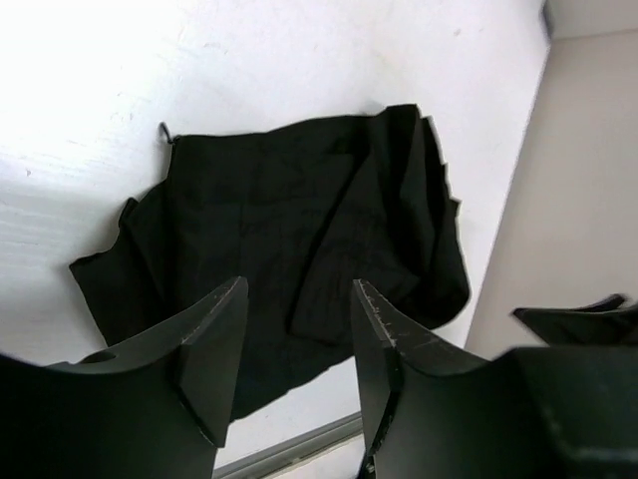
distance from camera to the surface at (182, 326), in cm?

It's about 9.6 cm away.

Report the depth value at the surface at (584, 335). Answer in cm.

40.9 cm, roughly.

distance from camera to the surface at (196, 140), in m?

I'd estimate 0.234 m.

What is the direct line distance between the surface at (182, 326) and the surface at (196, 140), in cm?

Close to 16.4 cm.

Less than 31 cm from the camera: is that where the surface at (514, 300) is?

nope

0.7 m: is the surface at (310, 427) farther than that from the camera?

nope

